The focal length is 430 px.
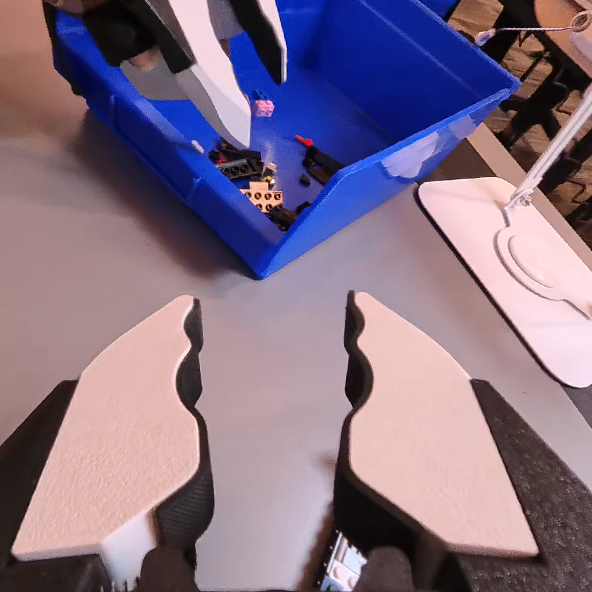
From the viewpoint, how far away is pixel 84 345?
215mm

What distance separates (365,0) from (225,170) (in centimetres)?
24.4

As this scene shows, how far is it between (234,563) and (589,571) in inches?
6.47

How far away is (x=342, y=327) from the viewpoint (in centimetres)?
29.2

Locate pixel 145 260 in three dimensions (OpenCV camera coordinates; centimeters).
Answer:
(-9.3, -2.0, 26.2)

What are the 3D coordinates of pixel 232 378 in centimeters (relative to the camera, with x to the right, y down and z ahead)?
(-3.6, 4.7, 23.7)

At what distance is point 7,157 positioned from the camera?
0.266m

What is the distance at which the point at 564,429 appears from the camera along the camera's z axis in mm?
317

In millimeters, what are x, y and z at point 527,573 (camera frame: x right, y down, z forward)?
(31, 38, 58)

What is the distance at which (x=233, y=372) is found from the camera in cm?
24.0

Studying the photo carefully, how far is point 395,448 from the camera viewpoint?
7.6cm

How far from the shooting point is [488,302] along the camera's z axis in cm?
37.0

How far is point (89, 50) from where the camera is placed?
0.272 meters

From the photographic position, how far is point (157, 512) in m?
0.063
